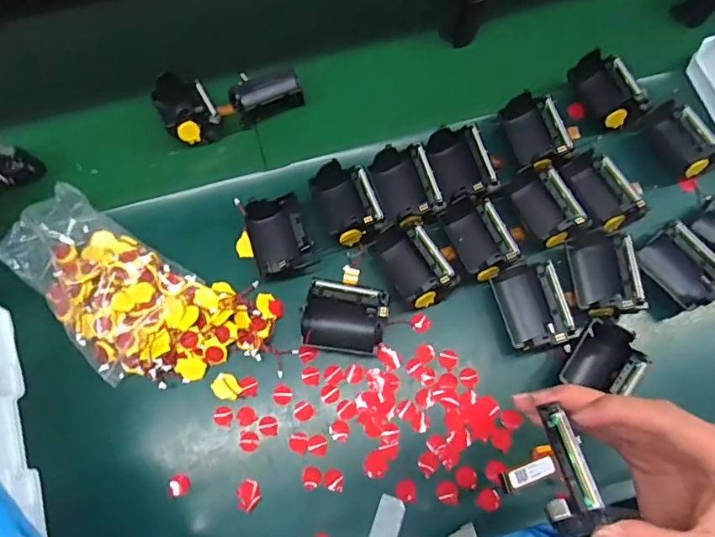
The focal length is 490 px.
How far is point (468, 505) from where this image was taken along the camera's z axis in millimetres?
386

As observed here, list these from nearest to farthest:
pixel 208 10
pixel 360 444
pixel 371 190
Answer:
pixel 360 444
pixel 371 190
pixel 208 10

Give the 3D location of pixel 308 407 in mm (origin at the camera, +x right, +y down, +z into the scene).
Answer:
(-42, 118, 413)

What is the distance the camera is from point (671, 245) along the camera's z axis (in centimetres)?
43.2

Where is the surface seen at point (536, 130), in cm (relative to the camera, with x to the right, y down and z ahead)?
(17.4, -13.4, 47.5)

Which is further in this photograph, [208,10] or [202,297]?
[208,10]

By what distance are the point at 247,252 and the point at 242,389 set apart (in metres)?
0.122

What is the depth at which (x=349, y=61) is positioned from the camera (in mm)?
809

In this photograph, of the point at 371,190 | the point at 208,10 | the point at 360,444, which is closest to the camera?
the point at 360,444

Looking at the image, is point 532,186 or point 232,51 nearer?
point 532,186

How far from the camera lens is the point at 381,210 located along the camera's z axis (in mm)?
440

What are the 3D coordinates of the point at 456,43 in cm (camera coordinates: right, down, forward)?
(10.8, -24.6, 53.4)

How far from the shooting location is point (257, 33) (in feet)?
2.648

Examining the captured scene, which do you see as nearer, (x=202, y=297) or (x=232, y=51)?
(x=202, y=297)

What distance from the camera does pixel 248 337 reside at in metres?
0.419

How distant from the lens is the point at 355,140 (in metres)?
0.887

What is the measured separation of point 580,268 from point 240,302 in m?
0.301

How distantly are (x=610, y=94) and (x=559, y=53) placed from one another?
0.196 meters

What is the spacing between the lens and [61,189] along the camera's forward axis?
1.468 ft

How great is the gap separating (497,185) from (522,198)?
4.0 centimetres

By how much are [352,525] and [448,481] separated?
0.275 feet

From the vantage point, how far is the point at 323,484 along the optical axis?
1.290 feet

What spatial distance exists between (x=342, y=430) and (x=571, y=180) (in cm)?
30.6
